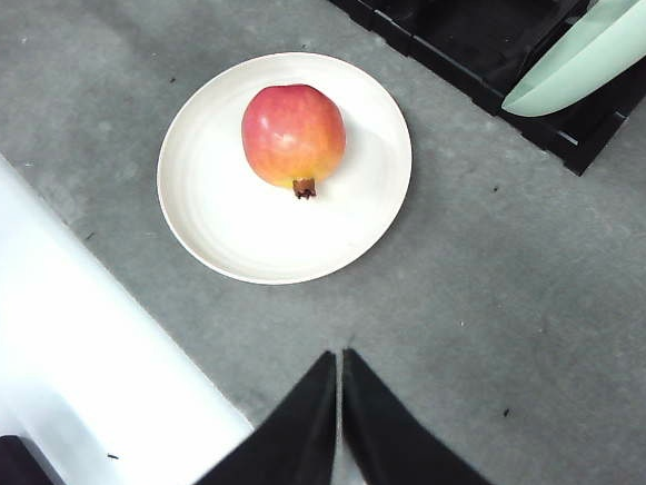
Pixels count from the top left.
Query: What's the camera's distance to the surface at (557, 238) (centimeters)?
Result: 37.5 cm
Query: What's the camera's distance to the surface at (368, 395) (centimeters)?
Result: 9.8 cm
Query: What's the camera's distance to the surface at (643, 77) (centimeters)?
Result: 32.6 cm
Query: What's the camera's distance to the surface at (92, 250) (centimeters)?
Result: 41.6 cm
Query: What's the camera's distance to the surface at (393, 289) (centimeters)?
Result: 37.7 cm
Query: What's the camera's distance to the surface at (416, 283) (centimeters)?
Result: 37.6 cm
